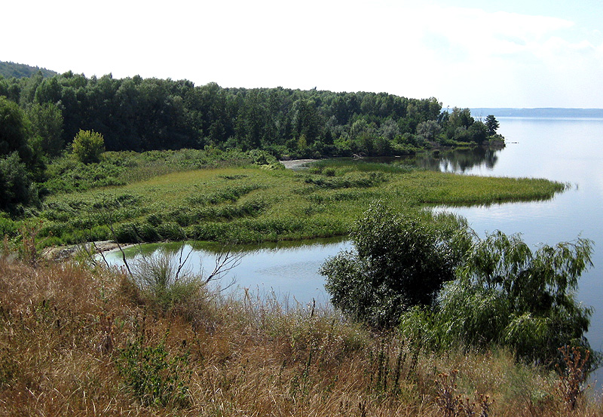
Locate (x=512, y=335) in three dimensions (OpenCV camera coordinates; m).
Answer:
(4.16, 2.51, 9.84)

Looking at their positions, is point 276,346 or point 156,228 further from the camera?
point 156,228

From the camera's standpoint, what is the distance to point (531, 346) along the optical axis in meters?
9.77

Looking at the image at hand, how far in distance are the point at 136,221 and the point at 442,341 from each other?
60.5 feet

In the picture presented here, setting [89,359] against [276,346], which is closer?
[89,359]

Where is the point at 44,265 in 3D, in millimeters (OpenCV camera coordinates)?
(-4435, 987, 8594)

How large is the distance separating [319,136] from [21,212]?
53709mm

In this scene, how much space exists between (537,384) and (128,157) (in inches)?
2006

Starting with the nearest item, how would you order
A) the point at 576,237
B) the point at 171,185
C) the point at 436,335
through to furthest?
the point at 436,335 < the point at 576,237 < the point at 171,185

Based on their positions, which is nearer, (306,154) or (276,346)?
(276,346)

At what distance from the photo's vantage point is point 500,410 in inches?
227

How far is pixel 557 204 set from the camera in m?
33.6

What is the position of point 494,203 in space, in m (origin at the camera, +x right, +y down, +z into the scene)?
(13.33, -0.36, 34.38)

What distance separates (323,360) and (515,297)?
20.5 ft

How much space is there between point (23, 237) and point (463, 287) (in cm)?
907

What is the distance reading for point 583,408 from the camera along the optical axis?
5715 millimetres

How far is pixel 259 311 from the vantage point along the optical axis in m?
9.15

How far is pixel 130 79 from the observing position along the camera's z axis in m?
70.2

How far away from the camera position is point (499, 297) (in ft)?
35.3

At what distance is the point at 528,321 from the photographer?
9.88 metres

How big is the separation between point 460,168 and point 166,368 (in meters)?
55.8

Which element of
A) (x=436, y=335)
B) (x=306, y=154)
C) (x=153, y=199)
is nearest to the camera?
(x=436, y=335)

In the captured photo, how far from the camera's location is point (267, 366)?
6023 mm
